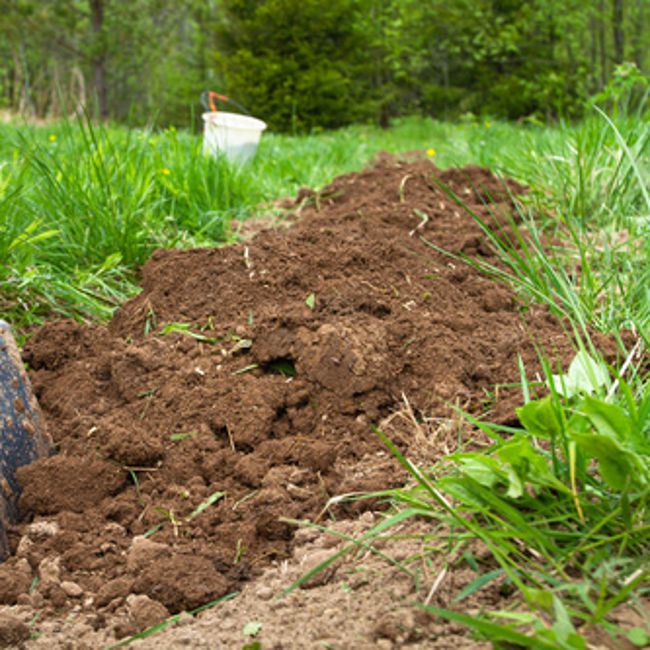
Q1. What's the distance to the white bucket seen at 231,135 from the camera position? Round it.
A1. 4.4 m.

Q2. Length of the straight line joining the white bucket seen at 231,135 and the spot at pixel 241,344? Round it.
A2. 2.6 m.

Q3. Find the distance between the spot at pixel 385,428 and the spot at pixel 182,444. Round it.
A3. 0.4 m.

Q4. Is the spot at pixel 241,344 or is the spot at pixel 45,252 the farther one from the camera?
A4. The spot at pixel 45,252.

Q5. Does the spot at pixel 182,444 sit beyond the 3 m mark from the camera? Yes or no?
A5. No.

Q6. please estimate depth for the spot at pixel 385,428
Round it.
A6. 1.8 m.

